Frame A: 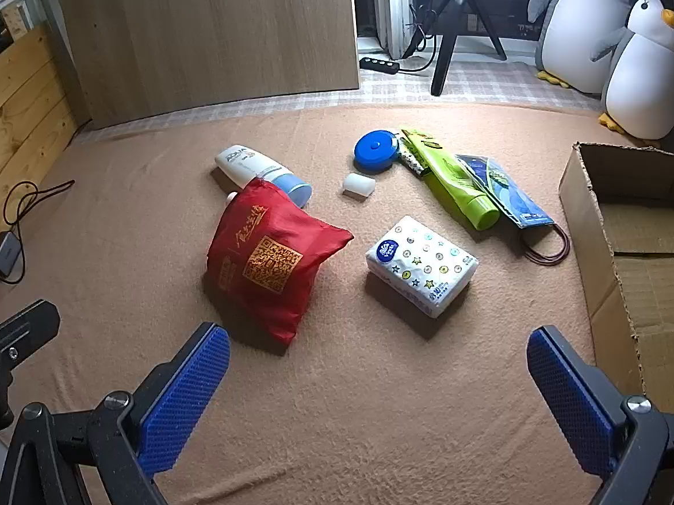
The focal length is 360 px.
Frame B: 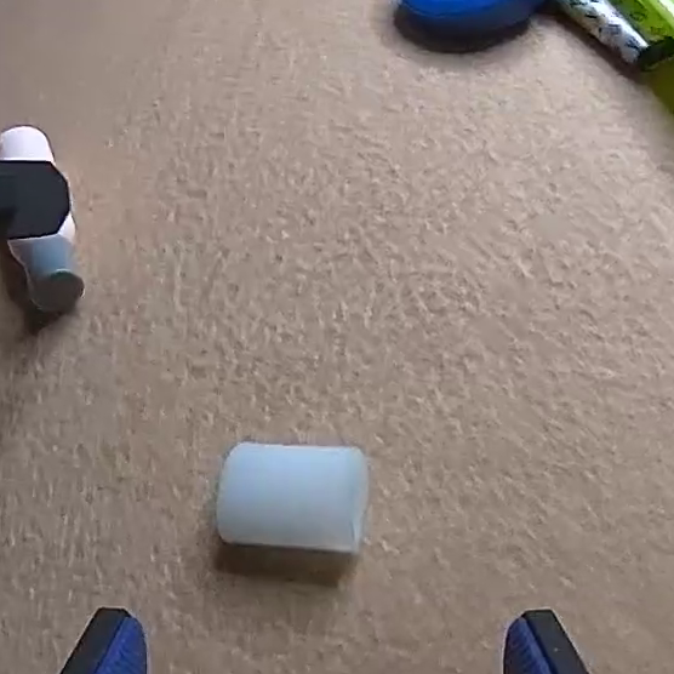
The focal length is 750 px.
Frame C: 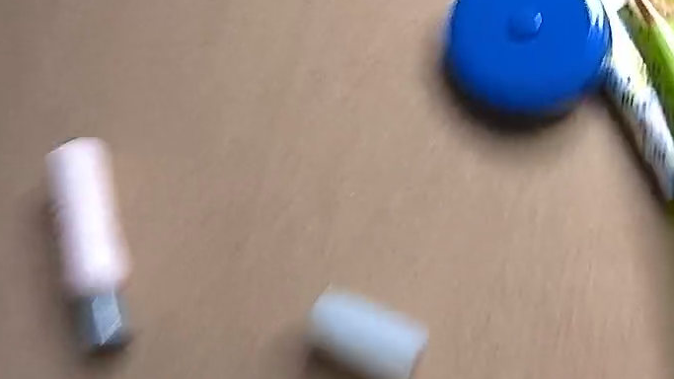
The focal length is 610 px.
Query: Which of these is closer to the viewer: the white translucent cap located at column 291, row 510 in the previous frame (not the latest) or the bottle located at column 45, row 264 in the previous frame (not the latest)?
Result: white translucent cap
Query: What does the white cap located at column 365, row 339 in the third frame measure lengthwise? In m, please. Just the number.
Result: 0.032
